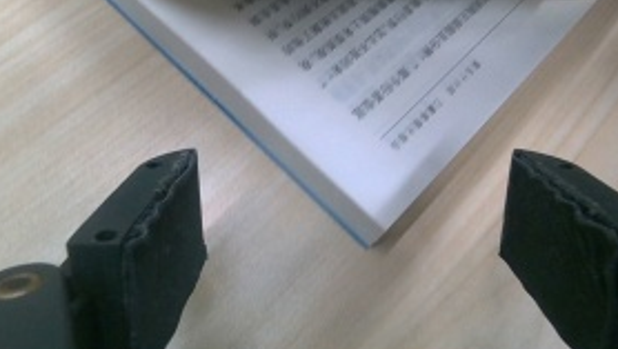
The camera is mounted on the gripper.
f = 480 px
**Question:** I want the one farther from the camera, the surface at column 339, row 50 or the surface at column 601, row 281.
**Answer:** surface at column 339, row 50

**Question:** How far are the surface at column 396, row 336 and the printed page at column 370, row 72 from each other, in centimetres? Roughly is fine.
**Answer:** 7

**Question:** Depth to the printed page at column 370, row 72, please. Measure in centimetres. Roughly is fine.
**Answer:** 13

**Question:** Give the 3D distance separating the surface at column 381, row 25 and the surface at column 216, row 38. Measure in centimetres. Roughly is fine.
**Answer:** 5

**Question:** How much distance separates the camera from the surface at column 381, row 25, in centimetres? Roughly is fine.
**Answer:** 14

**Question:** Next, the distance between the surface at column 601, row 281 and the surface at column 339, row 50. Measure in centimetres. Roughly is fine.
**Answer:** 9

**Question:** what depth is the surface at column 479, row 114 at
Measure in centimetres. Roughly is fine.
**Answer:** 14

